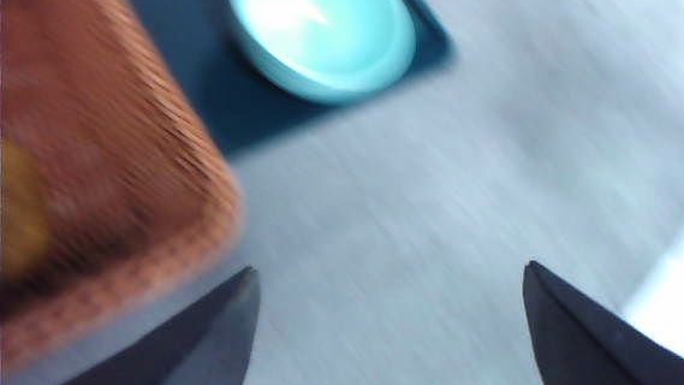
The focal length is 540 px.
The left/right gap between the gripper fingers and the wicker basket at (137, 183) measures 13.9 centimeters left.
The left/right gap between the gripper fingers and the mint-teal bowl at (327, 30) measures 5.2 centimeters left.
The fingertips would draw level with the mint-teal bowl at (327, 30) after a forward move of 32.0 centimeters.
In this image, the depth of the wicker basket at (137, 183) is roughly 29.6 centimeters.
